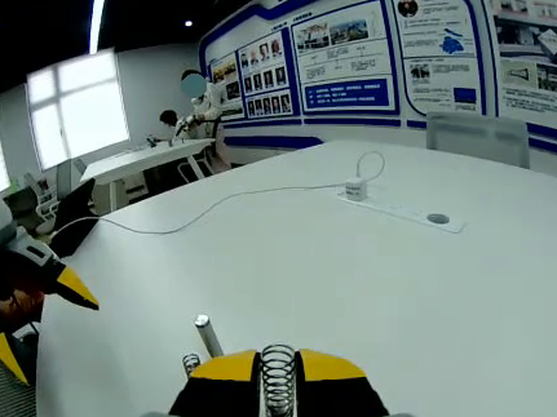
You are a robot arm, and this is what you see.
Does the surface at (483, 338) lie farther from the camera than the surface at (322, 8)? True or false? false
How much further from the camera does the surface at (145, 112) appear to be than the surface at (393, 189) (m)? 3.55 m
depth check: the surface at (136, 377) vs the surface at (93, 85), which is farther the surface at (93, 85)
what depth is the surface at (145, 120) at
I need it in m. 4.13 m
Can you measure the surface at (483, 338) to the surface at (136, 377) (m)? 0.32 m
